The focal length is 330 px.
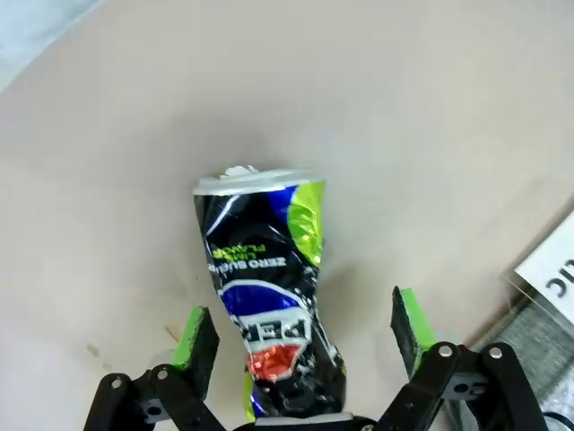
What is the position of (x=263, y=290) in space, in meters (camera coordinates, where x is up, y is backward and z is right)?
(-0.028, -0.128, -0.010)

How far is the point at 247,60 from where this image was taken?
0.515 feet

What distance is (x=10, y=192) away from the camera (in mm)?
146

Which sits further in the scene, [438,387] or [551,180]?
[551,180]

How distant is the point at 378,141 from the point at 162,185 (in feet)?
0.390

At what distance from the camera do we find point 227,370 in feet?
0.593

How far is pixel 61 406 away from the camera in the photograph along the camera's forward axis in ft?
0.559

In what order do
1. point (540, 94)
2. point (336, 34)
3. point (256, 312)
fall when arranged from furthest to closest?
point (540, 94), point (336, 34), point (256, 312)

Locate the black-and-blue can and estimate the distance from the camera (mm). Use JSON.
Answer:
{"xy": [265, 297], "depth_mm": 129}

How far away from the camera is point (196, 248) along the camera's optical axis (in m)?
0.168

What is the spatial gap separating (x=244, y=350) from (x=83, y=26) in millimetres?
216

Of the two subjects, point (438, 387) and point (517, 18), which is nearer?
point (438, 387)

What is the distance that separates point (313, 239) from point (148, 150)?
98 mm

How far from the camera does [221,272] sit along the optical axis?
12.9cm

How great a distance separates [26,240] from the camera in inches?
5.99

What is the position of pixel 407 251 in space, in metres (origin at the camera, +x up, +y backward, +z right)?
(-0.019, -0.185, 0.072)

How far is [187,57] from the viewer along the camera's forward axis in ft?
0.499

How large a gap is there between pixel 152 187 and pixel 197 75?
0.063m
